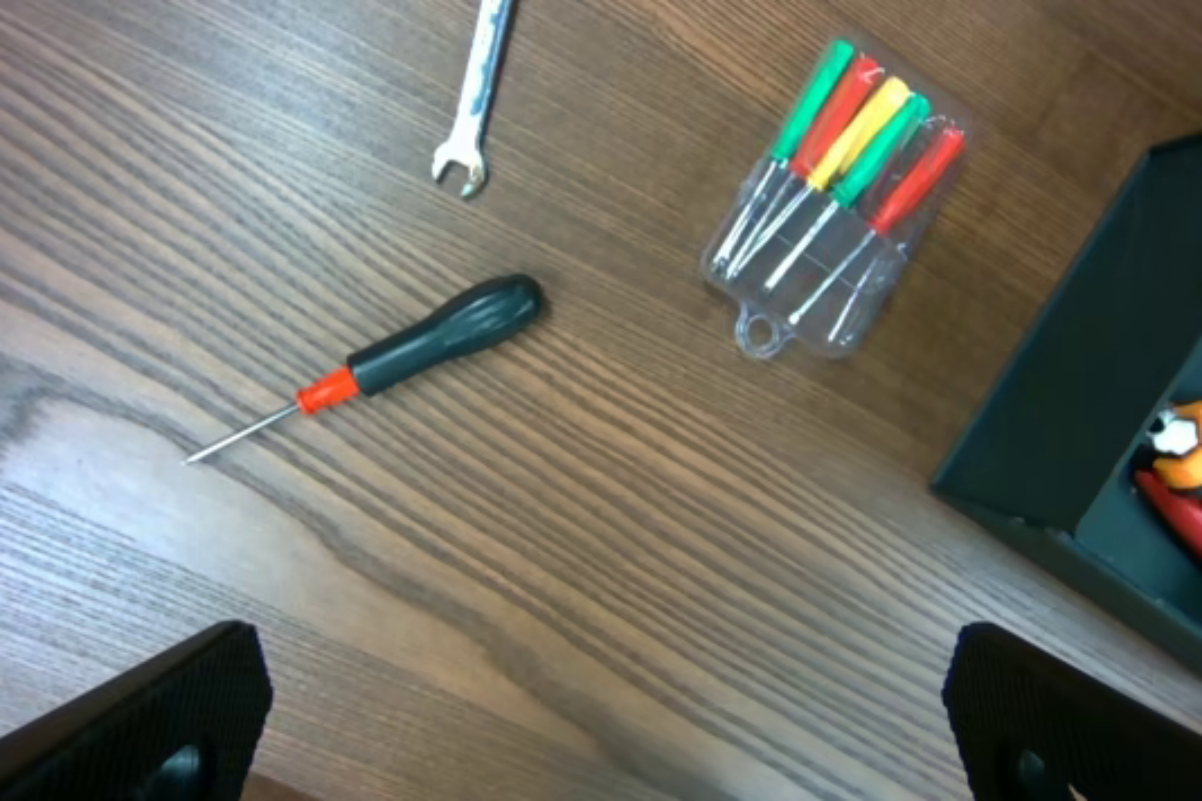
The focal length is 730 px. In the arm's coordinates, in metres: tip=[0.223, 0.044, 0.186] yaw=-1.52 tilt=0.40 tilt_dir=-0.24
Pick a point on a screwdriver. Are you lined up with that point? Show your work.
Screwdriver: at (489, 313)
Where the gripper would land: (549, 444)
Error right in the image ≈ -0.023 m
Error up in the image ≈ 0.051 m
Image right, in the arm's axes = (cos(yaw), sin(yaw)) = (cos(-1.52), sin(-1.52)) = (0.051, -0.999)
Image up, in the arm's axes = (-sin(yaw), cos(yaw)) = (0.999, 0.051)
Move = error right × image right + error up × image up = -0.023 × (0.051, -0.999) + 0.051 × (0.999, 0.051) = (0.050, 0.026) m
New position = tip + move = (0.223, 0.044) + (0.050, 0.026) = (0.273, 0.070) m
Length of the move = √(0.050² + 0.026²) = 0.056 m
Lined up (within 0.02 m)? 0.056 ≥ 0.02, so no
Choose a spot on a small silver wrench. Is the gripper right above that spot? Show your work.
Small silver wrench: at (460, 151)
Where the gripper would land: (549, 444)
Error right in the image ≈ -0.034 m
Error up in the image ≈ 0.113 m
Image right, in the arm's axes = (cos(yaw), sin(yaw)) = (cos(-1.52), sin(-1.52)) = (0.051, -0.999)
Image up, in the arm's axes = (-sin(yaw), cos(yaw)) = (0.999, 0.051)
Move = error right × image right + error up × image up = -0.034 × (0.051, -0.999) + 0.113 × (0.999, 0.051) = (0.111, 0.040) m
New position = tip + move = (0.223, 0.044) + (0.111, 0.040) = (0.334, 0.084) m
Length of the move = √(0.111² + 0.040²) = 0.118 m
Lined up (within 0.02 m)? 0.118 ≥ 0.02, so no
